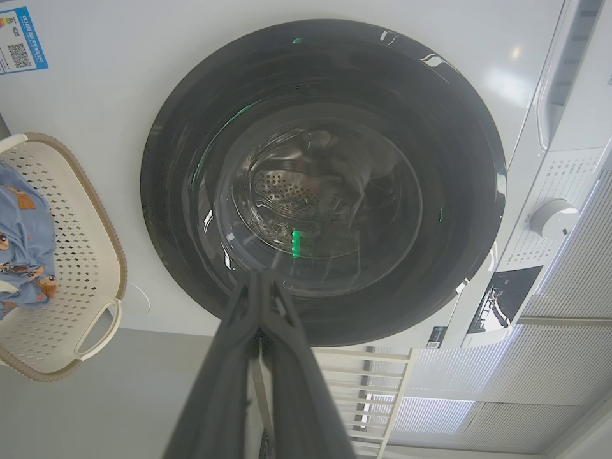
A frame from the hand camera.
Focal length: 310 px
pixel (401, 38) depth: 32.0 cm.
pixel (428, 333) or pixel (180, 171) in front: Pixel (180, 171).
pixel (68, 199) vs pixel (348, 87) farther: Pixel (68, 199).
direct distance pixel (180, 171)–pixel (7, 161): 22.8 cm.
d(pixel (401, 38), pixel (428, 333)): 51.4 cm.
